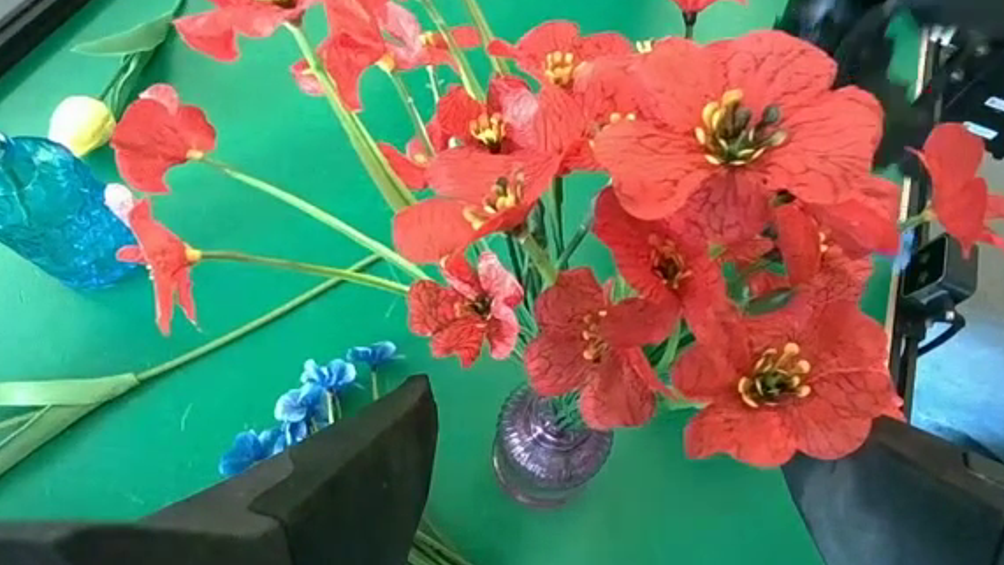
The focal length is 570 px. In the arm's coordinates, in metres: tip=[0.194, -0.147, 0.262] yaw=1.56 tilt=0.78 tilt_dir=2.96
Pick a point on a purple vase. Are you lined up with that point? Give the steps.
Purple vase: at (551, 447)
Spot straight below the gripper: (609, 402)
Error right in the image ≈ 0.014 m (measured parallel to the ground, though from here the point appears left of the landing spot)
Error up in the image ≈ 0.019 m (measured parallel to the ground, though from here the point appears below the landing spot)
Image right, in the arm's axes = (cos(yaw), sin(yaw)) = (cos(1.56), sin(1.56)) = (0.011, 1.000)
Image up, in the arm's axes = (-sin(yaw), cos(yaw)) = (-1.000, 0.011)
Move = error right × image right + error up × image up = 0.014 × (0.011, 1.000) + 0.019 × (-1.000, 0.011) = (-0.019, 0.014) m
Target = tip + move = (0.194, -0.147) + (-0.019, 0.014) = (0.175, -0.133) m
Distance to move = √((-0.019)² + 0.014²) = 0.024 m
Lined up (within 0.02 m)? 0.024 ≥ 0.02, so no
